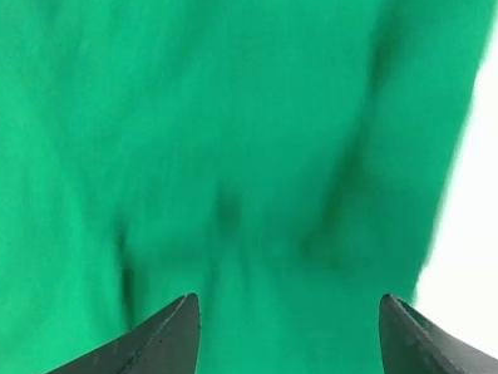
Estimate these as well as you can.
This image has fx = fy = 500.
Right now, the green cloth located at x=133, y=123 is 9 centimeters from the gripper tips.
